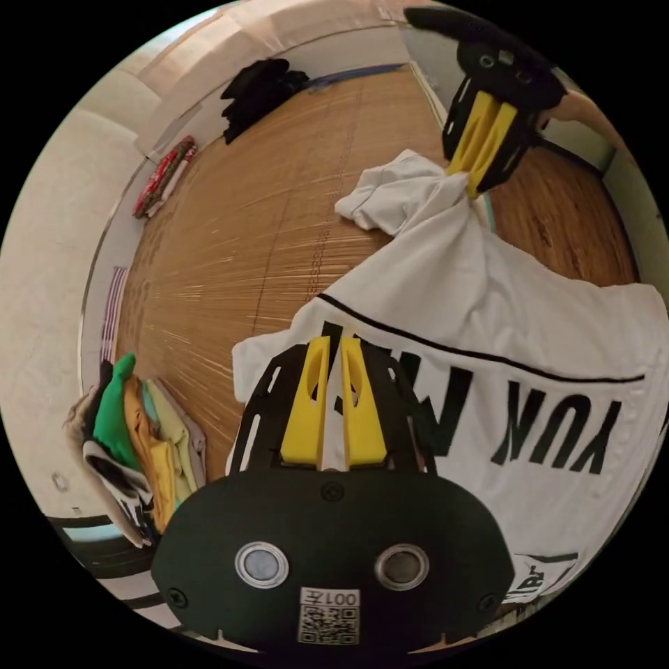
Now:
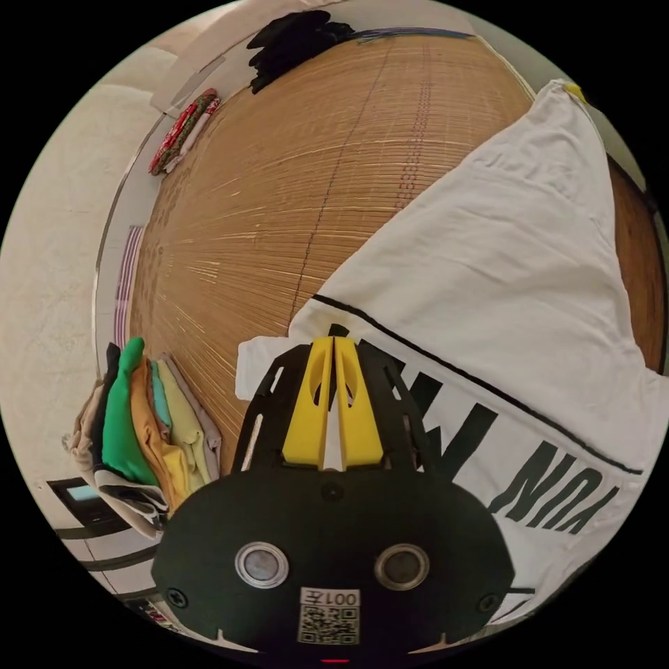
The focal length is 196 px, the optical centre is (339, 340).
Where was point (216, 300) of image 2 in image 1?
[201, 314]
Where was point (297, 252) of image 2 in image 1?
[263, 264]
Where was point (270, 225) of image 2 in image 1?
[243, 250]
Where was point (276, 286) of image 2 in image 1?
[248, 291]
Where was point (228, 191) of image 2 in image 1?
[208, 229]
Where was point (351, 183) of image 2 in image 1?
[297, 213]
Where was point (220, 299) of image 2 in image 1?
[205, 312]
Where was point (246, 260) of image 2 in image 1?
[225, 277]
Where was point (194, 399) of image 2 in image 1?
[181, 408]
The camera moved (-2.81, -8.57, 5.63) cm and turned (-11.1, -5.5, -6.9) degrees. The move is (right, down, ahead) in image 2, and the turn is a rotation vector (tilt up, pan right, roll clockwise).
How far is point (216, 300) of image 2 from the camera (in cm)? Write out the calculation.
Same point in image 1: (201, 314)
Lens distortion: too large to triangulate
Depth: about 29.6 cm
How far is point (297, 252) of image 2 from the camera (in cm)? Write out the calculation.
Same point in image 1: (263, 264)
Lens distortion: too large to triangulate
Depth: about 20.8 cm
